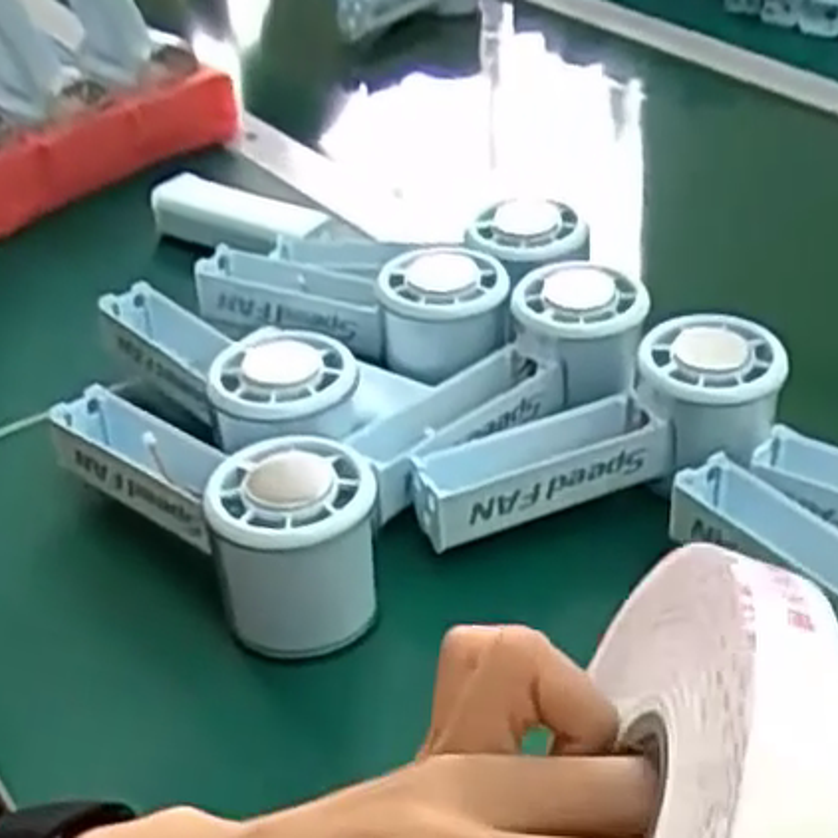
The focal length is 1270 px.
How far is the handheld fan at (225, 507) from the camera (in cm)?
47.5
